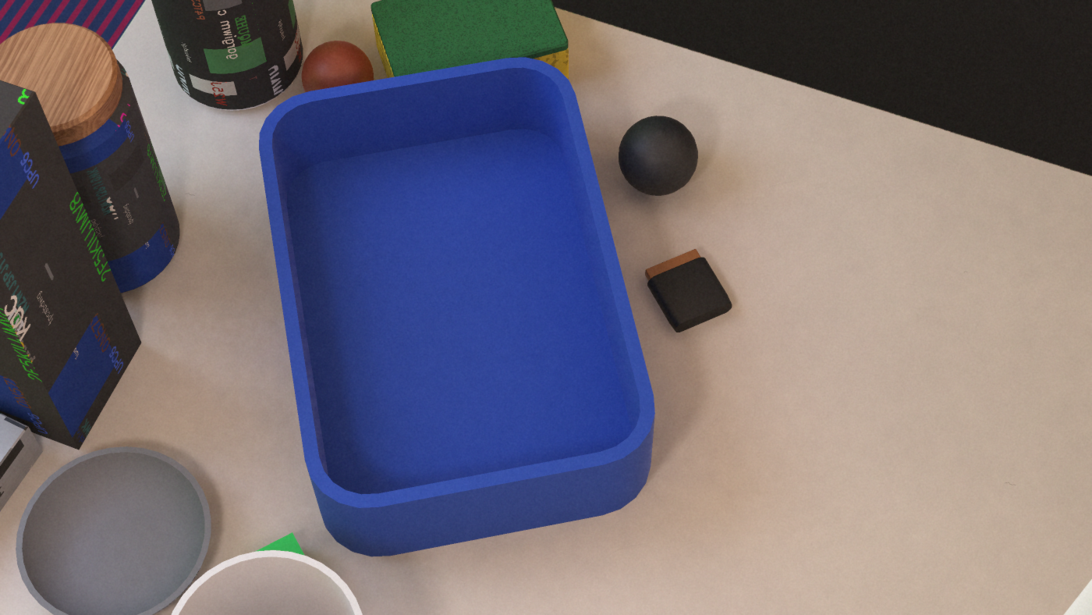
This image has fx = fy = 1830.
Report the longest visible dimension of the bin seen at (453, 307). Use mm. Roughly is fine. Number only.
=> 250
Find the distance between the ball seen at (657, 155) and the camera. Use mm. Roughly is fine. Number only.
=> 959
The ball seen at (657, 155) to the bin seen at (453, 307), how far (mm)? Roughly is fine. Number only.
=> 134
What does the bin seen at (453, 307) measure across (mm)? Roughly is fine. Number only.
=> 167
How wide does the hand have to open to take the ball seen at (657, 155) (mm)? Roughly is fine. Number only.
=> 42
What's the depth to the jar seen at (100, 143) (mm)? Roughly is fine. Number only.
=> 858
